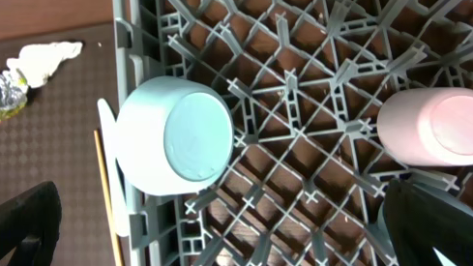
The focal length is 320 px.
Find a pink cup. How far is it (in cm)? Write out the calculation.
Location: (441, 123)
Edge pixels: (441, 88), (441, 164)
Span in the image = 164 - 88 = 76 px
True span ~ 5.8 cm
Distance = focal length * true span / span in the image = 320 * 5.8 / 76 = 24.4 cm
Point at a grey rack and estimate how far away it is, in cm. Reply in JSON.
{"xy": [316, 14], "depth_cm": 36.3}
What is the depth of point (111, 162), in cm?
39.7
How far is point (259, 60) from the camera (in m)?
0.373
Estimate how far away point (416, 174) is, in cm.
30.3
